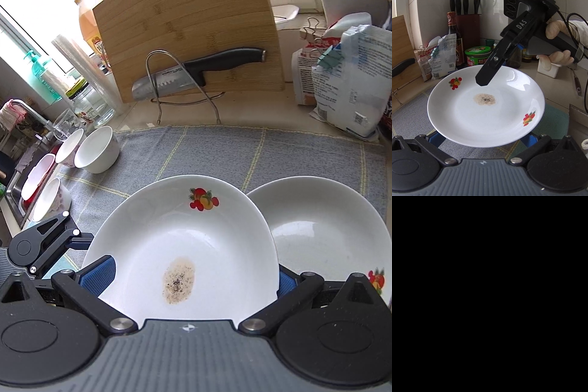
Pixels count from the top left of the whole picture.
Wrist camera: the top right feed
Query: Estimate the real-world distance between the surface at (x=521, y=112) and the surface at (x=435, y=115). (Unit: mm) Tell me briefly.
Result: As the crow flies, the surface at (x=521, y=112) to the surface at (x=435, y=115) is 120 millimeters.
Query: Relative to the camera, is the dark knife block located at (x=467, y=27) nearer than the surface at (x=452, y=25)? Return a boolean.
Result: false
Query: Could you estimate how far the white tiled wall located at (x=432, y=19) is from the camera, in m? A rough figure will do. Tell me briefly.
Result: In camera coordinates, the white tiled wall located at (x=432, y=19) has a depth of 0.34 meters.
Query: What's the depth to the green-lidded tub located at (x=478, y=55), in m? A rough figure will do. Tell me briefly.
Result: The estimated depth of the green-lidded tub located at (x=478, y=55) from the camera is 0.39 meters.
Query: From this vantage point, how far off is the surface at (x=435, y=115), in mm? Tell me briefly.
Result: The camera sees the surface at (x=435, y=115) at a depth of 131 millimeters.
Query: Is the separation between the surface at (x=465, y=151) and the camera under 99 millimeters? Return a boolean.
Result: false
